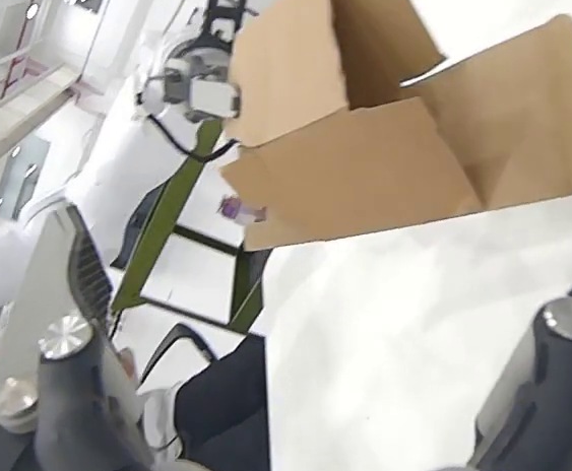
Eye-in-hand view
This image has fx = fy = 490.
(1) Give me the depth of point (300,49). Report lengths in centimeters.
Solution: 25.6 cm
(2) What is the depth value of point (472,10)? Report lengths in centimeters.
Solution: 44.7 cm
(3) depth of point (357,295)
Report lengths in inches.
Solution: 19.9 in
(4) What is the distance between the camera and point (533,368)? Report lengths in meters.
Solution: 0.073 m
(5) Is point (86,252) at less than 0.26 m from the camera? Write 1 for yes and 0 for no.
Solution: 1
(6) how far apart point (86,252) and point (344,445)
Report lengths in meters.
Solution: 0.397 m
